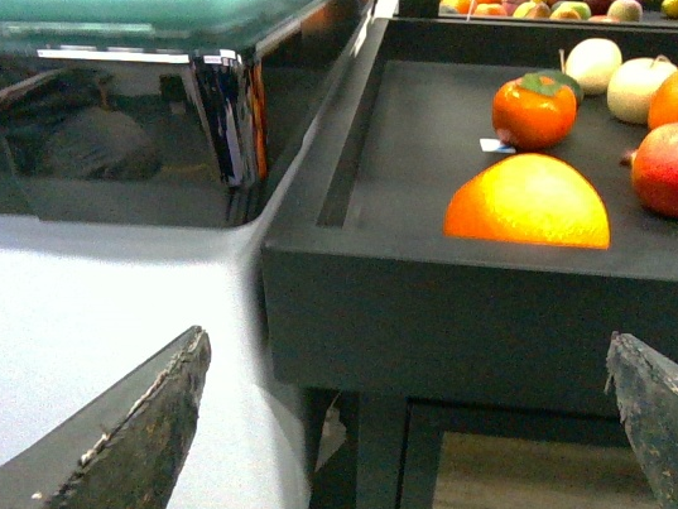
Input: I want to know how far the surface at (x=538, y=110) is from the camera. (Unit: millimetres)
Output: about 464 millimeters
Input: I want to know how far the surface at (x=581, y=288) is from the surface at (x=538, y=110). (Unit: millimetres)
Output: about 312 millimeters
Input: What is the range offset of the surface at (x=463, y=366) behind the surface at (x=81, y=504)? (Unit: millimetres)
Output: about 167 millimeters
Input: What distance is there between the surface at (x=131, y=246) and the surface at (x=81, y=504)? (Unit: millimetres)
Output: about 173 millimeters
